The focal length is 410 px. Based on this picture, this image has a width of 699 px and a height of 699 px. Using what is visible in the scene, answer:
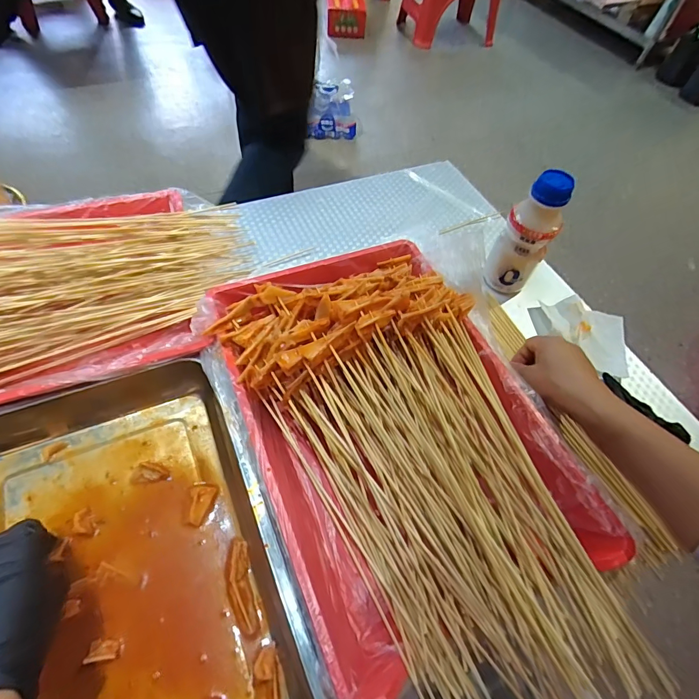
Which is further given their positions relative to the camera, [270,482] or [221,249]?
[221,249]

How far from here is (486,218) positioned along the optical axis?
26.79 inches

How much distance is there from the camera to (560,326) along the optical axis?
52.9 centimetres

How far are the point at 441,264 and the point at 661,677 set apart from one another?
410mm

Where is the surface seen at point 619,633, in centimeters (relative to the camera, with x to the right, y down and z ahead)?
(20.4, 21.4, 31.1)

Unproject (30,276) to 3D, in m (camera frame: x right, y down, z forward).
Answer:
(-0.332, -0.076, 0.428)

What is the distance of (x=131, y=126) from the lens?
5.952 ft

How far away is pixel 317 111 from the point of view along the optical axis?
195.1cm

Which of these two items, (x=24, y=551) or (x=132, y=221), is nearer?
(x=24, y=551)

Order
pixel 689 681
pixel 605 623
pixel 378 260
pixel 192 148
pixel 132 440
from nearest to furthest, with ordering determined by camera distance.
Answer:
pixel 605 623 → pixel 132 440 → pixel 378 260 → pixel 689 681 → pixel 192 148

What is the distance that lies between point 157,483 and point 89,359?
0.164 metres

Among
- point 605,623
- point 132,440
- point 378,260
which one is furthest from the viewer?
point 378,260

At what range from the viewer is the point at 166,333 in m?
0.483

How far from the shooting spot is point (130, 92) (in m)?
2.004

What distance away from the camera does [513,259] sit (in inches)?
20.70

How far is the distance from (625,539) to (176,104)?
2356 millimetres

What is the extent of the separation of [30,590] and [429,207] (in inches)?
26.08

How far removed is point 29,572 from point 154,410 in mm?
171

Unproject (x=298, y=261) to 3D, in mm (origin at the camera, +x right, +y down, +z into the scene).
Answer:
(-70, -123, 572)

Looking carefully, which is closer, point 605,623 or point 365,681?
point 365,681

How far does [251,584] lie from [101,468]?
0.181m

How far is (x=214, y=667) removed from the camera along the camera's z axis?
0.319 metres

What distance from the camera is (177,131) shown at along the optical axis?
1804 mm
